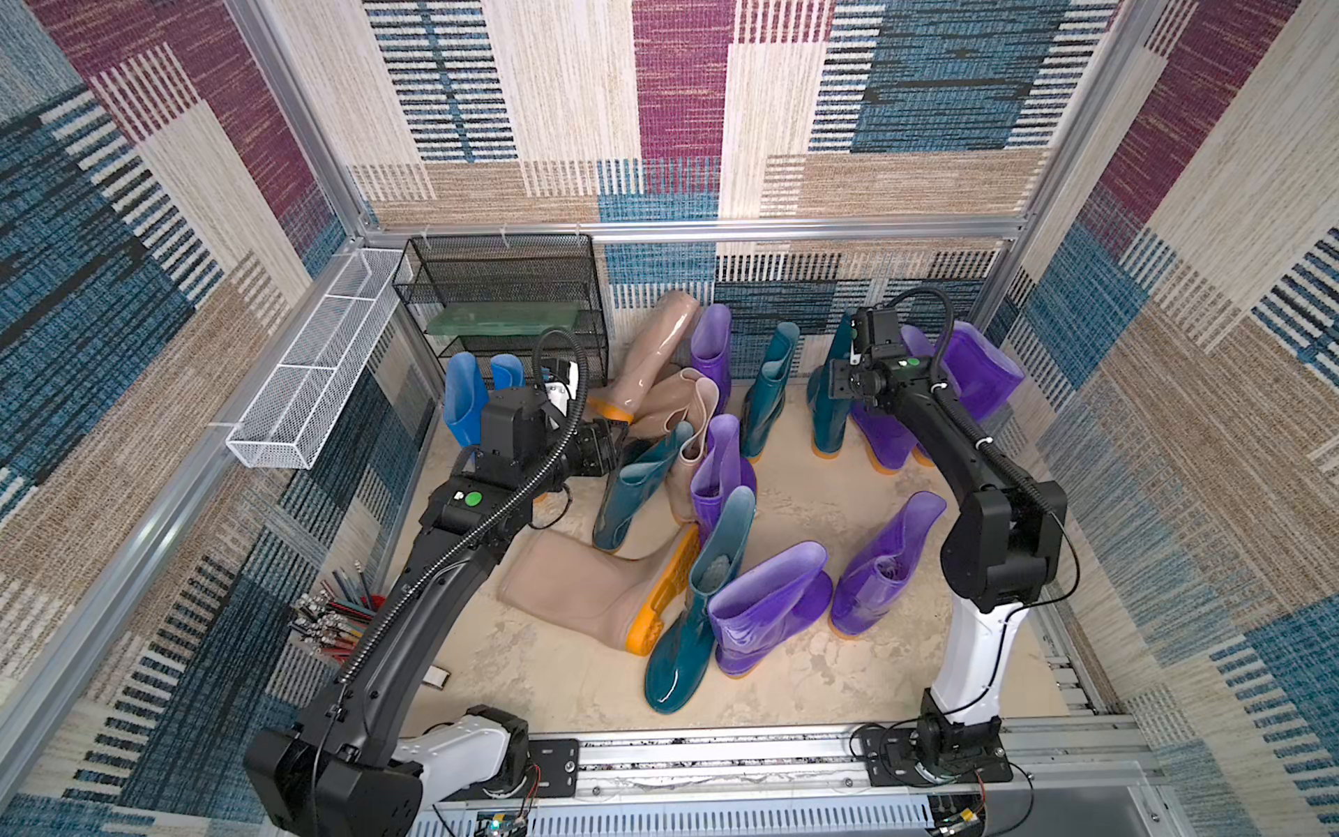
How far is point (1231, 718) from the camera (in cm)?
64.8
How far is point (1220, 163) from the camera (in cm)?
63.6
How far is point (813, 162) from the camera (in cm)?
88.5
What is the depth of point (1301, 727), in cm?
57.3
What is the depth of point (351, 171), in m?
0.879
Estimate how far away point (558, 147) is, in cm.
85.3
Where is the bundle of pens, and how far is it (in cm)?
(318, 616), 72.7 cm
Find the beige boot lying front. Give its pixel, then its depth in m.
(609, 600), 0.861 m
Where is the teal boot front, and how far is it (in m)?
(681, 660), 0.792 m
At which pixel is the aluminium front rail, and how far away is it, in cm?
(1133, 781), 73.7 cm
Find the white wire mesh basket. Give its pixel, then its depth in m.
(286, 424), 0.713 m
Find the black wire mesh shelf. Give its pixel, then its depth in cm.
(536, 300), 109.7 cm
